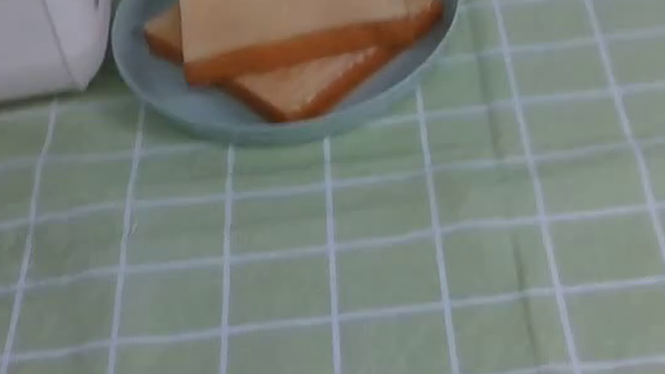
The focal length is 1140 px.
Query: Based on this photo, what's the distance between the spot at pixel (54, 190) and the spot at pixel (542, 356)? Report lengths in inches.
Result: That's roughly 10.2 inches.
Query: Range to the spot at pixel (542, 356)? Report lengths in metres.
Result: It's roughly 0.462 metres from the lens.
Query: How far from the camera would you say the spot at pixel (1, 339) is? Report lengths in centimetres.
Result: Estimated at 51.0 centimetres.
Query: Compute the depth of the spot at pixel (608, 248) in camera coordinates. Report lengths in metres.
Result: Maybe 0.497 metres.
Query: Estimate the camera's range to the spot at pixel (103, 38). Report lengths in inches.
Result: Estimated at 23.7 inches.
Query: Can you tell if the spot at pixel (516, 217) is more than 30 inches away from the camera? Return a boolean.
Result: False
